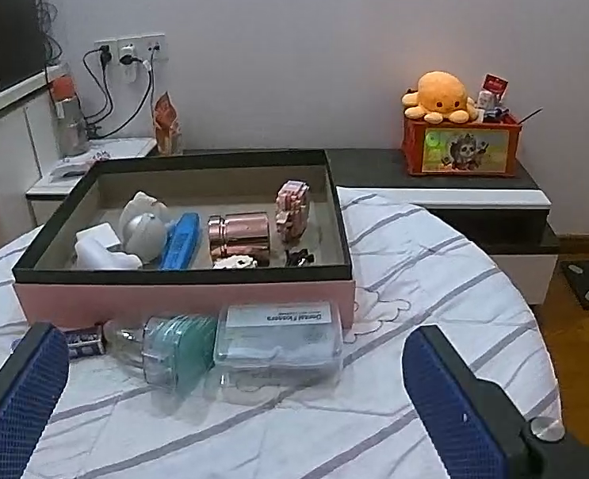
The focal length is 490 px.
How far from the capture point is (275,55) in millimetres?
1400

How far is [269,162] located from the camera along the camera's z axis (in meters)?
0.558

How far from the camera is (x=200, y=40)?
1385mm

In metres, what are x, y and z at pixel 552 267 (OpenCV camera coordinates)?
(0.741, 0.091, 1.264)

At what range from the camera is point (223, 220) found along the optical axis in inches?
17.31

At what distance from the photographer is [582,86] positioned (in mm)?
1366

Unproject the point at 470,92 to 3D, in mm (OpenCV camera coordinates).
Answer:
(562, -446, 1417)

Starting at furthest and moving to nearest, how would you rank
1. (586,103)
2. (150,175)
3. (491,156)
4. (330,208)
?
(586,103), (491,156), (150,175), (330,208)

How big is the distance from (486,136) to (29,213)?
132.8cm

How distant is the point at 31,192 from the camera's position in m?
1.264

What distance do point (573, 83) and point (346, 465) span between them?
154.6 centimetres

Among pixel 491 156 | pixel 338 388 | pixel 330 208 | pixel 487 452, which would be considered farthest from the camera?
pixel 491 156

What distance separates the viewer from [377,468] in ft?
0.888

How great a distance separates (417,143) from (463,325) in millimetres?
1003

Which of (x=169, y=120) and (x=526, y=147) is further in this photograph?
(x=526, y=147)

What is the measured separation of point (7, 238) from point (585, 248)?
6.462 ft

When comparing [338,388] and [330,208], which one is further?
[330,208]

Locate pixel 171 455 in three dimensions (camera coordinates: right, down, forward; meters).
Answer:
(-0.073, 0.138, 0.281)

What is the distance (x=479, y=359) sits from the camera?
34.0 centimetres

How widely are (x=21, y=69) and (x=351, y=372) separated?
4.538ft

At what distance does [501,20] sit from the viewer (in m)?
1.292

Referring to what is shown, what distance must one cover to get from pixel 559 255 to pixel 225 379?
1.670 meters

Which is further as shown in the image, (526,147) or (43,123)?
(526,147)
